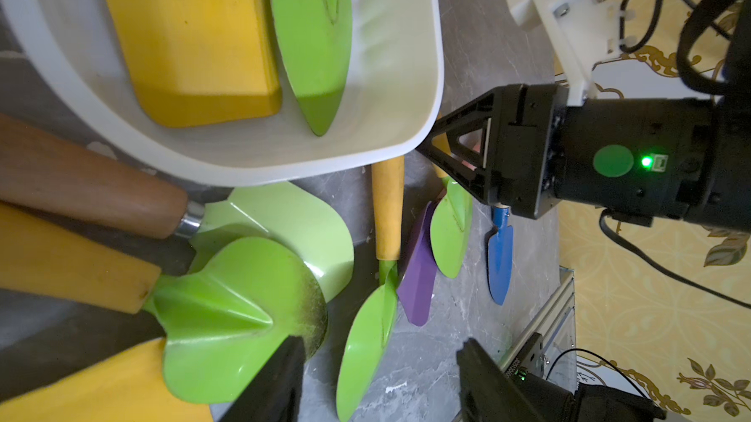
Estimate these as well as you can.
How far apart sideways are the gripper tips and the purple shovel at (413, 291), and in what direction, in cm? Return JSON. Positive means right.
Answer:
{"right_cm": 3}
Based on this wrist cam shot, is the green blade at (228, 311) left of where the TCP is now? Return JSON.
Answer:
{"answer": true}
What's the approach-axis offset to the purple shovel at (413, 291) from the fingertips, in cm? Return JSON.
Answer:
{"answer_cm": 11}
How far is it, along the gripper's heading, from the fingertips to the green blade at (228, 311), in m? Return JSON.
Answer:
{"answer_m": 0.03}
